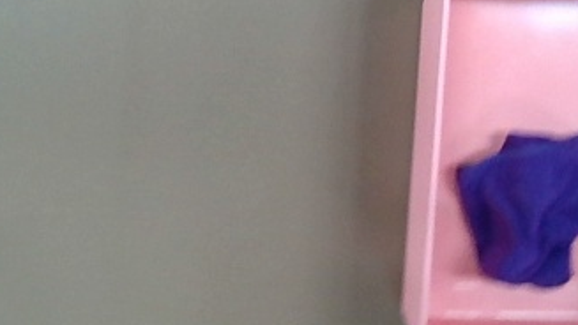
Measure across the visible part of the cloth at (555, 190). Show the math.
True span ~ 13.2 cm
Edges: (550, 138), (564, 281)
Span in the image = sqrt((564 - 550)**2 + (281 - 138)**2) = 144 px
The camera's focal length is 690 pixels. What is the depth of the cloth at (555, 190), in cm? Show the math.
Depth = focal length * true span / span in the image = 690 * 13.2 / 144 = 63.2 cm
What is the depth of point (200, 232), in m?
0.622
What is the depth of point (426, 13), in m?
0.555
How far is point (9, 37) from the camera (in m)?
0.585
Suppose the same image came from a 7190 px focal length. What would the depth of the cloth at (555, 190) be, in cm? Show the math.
Depth = focal length * true span / span in the image = 7190 * 13.2 / 144 = 659.1 cm
